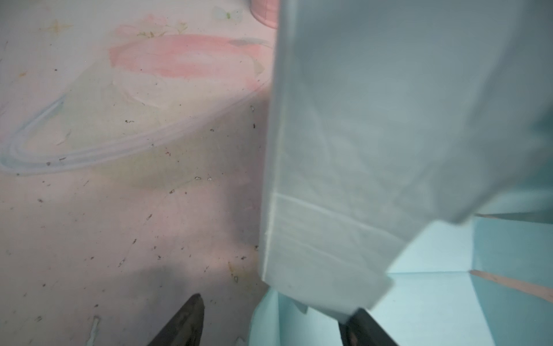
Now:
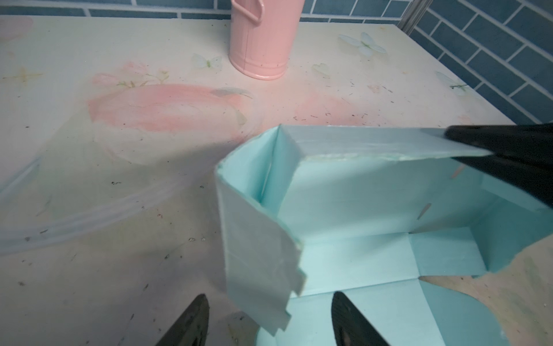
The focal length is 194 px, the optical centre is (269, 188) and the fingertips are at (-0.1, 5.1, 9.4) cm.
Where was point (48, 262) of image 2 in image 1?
[64, 185]
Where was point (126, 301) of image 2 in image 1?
[129, 227]
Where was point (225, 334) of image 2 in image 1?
[225, 271]
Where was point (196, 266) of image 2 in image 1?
[199, 203]
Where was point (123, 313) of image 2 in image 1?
[126, 237]
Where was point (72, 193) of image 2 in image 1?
[89, 128]
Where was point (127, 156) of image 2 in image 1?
[141, 99]
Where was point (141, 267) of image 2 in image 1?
[147, 198]
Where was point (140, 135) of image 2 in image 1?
[155, 80]
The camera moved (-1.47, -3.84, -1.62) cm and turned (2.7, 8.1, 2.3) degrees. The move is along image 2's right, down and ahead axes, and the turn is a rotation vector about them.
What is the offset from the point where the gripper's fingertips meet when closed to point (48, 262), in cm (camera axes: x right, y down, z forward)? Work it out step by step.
In image 1: (64, 185)
Lens distortion: small, but non-square pixels can throw off triangulation
Estimated depth ~ 13.8 cm
Right of the camera ~ -15.8 cm
Down from the camera ~ 4.8 cm
Offset = (right, down, depth) - fingertips = (-15.8, 4.8, 13.8) - (-0.1, 5.1, 9.4) = (-15.7, -0.3, 4.4) cm
Would closing now pinch that exact spot? no
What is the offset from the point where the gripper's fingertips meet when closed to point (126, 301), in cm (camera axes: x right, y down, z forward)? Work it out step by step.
In image 1: (129, 227)
Lens distortion: small, but non-square pixels can throw off triangulation
Estimated depth ~ 13.7 cm
Right of the camera ~ -10.1 cm
Down from the camera ~ 7.4 cm
Offset = (right, down, depth) - fingertips = (-10.1, 7.4, 13.7) - (-0.1, 5.1, 9.4) = (-10.0, 2.3, 4.3) cm
Would closing now pinch that exact spot? no
